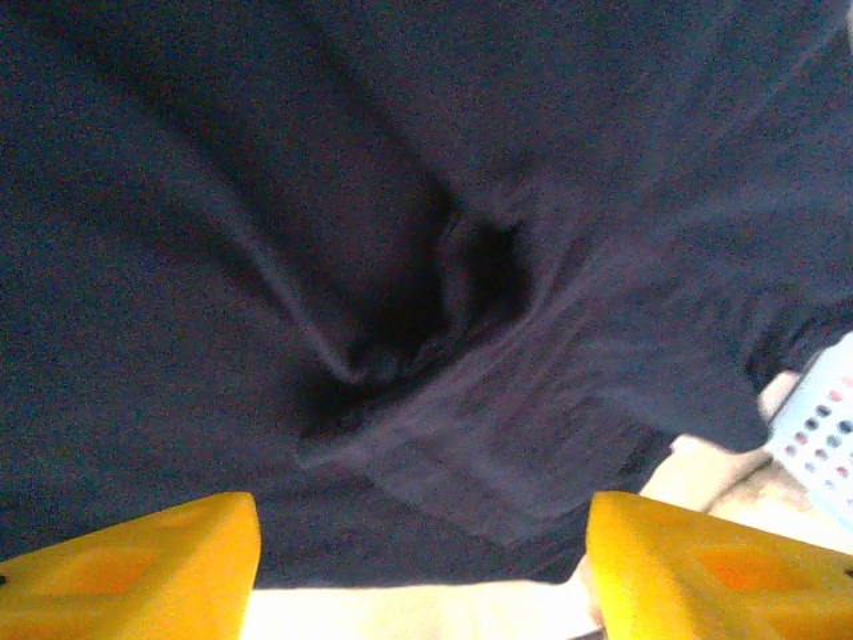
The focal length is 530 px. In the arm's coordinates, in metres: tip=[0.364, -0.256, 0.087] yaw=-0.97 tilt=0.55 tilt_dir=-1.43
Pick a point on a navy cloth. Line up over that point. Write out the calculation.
Navy cloth: pixel (407, 272)
Where the gripper would land: (304, 323)
Gap right in the image: about 0.029 m
Gap up in the image: about 0.008 m
Image right, in the arm's axes = (cos(yaw), sin(yaw)) = (cos(-0.97), sin(-0.97)) = (0.565, -0.825)
Image up, in the arm's axes = (-sin(yaw), cos(yaw)) = (0.825, 0.565)
Move = gap right * image right + gap up * image up = 0.029 * (0.565, -0.825) + 0.008 * (0.825, 0.565) = (0.023, -0.019) m
Target = tip + move = (0.364, -0.256) + (0.023, -0.019) = (0.387, -0.275) m
Length of the move = sqrt(0.023^2 + (-0.019)^2) = 0.030 m
Lined up before moving (within 0.02 m)? 0.030 >= 0.02, so no
